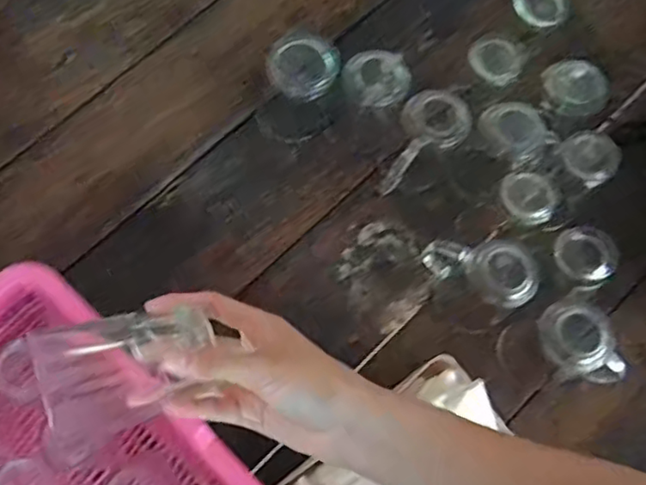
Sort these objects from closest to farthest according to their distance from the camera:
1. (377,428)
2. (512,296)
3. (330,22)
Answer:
(377,428)
(512,296)
(330,22)

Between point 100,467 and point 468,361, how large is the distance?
0.38 meters

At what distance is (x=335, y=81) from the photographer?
63.5cm

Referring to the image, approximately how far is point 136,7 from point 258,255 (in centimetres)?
31.9

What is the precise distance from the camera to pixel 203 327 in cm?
34.8

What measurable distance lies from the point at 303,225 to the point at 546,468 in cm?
38.6

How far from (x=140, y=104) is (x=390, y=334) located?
0.37m

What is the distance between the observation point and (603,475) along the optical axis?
1.092 feet

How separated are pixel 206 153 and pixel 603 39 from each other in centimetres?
49.4

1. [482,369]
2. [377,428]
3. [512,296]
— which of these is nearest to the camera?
[377,428]

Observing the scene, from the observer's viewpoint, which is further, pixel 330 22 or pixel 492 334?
pixel 330 22

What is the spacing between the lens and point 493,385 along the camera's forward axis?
0.65m

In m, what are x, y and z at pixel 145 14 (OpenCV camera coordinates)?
(-0.200, -0.254, 0.712)

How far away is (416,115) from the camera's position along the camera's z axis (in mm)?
619

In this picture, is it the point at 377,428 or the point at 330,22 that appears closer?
the point at 377,428

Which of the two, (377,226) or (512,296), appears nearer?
(512,296)

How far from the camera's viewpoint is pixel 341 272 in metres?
0.66

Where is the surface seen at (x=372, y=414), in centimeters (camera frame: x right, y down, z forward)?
(2.5, 8.8, 32.3)

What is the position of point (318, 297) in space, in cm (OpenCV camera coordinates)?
(-0.6, 5.6, 64.5)

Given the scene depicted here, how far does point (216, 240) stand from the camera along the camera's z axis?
0.65 meters

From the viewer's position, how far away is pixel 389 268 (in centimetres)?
66.0

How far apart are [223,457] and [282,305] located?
0.21 meters

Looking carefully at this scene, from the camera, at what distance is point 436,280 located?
652 mm
